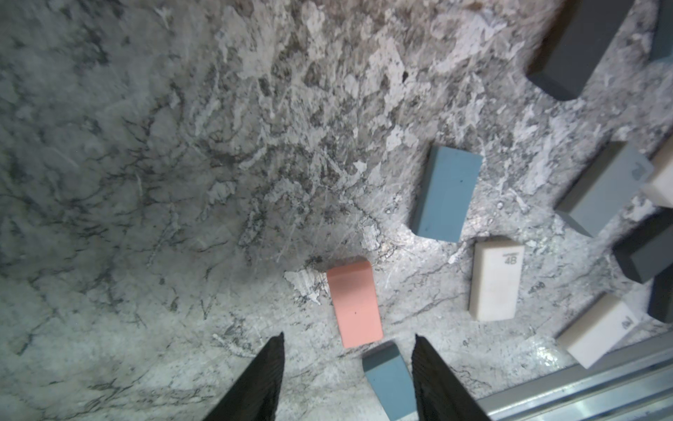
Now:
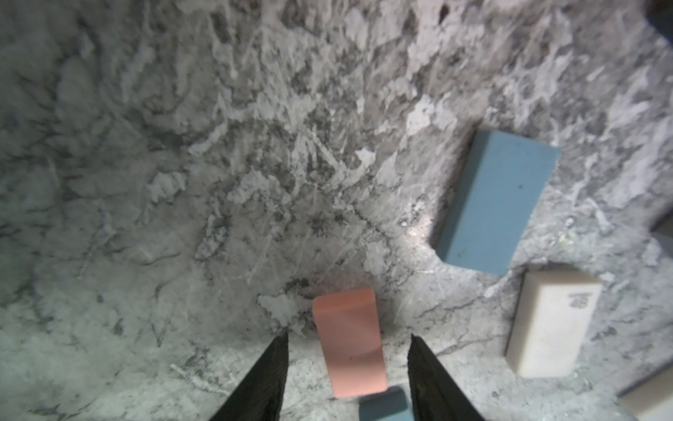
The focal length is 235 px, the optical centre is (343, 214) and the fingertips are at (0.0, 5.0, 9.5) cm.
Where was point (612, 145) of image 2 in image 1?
[519, 153]
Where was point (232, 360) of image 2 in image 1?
[262, 327]
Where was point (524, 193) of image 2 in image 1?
[463, 185]
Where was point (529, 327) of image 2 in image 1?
[481, 282]
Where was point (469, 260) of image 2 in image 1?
[432, 232]
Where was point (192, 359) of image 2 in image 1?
[231, 328]
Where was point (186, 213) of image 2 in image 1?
[234, 211]
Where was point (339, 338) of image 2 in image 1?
[346, 298]
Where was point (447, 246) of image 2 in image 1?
[418, 225]
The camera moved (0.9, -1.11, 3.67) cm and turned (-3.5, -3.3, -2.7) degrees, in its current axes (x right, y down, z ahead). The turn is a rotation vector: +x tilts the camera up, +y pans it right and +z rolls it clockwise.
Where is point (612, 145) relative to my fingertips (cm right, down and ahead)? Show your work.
Same point in image 1: (519, 153)
Lens distortion: small
Corrected for the turn = (519, 153) rotated by (3.5, 3.3, 2.7) degrees = (548, 143)
Shift in x = 548 − 612 = -64 px
Pixels from centre = 548 − 343 = 205 px
Depth = (focal length × move right − pixels from centre × move ahead) / shift = (235 × 0.9 − 205 × 3.67) / (-64) = (211.5 − 752.35) / (-64) = -540.85 / (-64) = 8.5 cm
Right of the camera = (x − centre x) × depth / focal length = (612 − 343) × 8.5 / 235 = 9.7 cm
Down from the camera = (y − centre y) × depth / focal length = (145 − 214) × 8.5 / 235 = -2.5 cm
From the fingertips = (right, down, depth) − fingertips = (9.7, -2.5, 8.5) − (0.0, 5.0, 9.5) = (9.7, -7.5, -1.0) cm
Would the fingertips close on that exact spot? no
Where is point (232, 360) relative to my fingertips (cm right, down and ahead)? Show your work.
Same point in image 1: (262, 327)
Lens distortion: small
Corrected for the turn = (262, 327) rotated by (3.5, 3.3, 2.7) degrees = (274, 305)
Shift in y = 305 − 360 = -55 px
Pixels from centre = 305 − 214 = 91 px
Depth = (focal length × move down − pixels from centre × move ahead) / shift = (235 × (-1.11) − 91 × 3.67) / (-55) = (-260.85 − 333.97) / (-55) = -594.82 / (-55) = 10.8 cm
Right of the camera ≈ -5.2 cm
Down from the camera ≈ 6.3 cm
From the fingertips = (right, down, depth) − fingertips = (-5.2, 6.3, 10.8) − (0.0, 5.0, 9.5) = (-5.2, 1.3, 1.3) cm
Would the fingertips close on that exact spot? no
